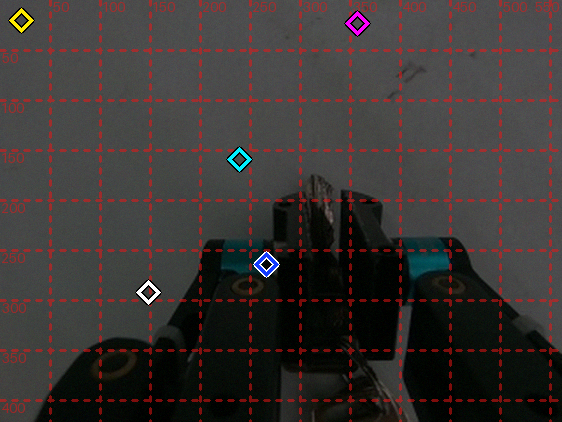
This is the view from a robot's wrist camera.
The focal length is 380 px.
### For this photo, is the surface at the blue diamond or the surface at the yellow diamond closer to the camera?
the surface at the blue diamond

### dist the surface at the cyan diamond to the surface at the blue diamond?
Approximately 2.0 inches.

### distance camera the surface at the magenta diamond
About 5.0 inches from the camera.

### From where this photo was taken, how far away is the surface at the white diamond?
The camera is 4.6 inches from the surface at the white diamond.

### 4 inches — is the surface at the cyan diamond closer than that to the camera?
nope

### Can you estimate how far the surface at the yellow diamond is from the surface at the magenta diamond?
Somewhere around 4.6 inches.

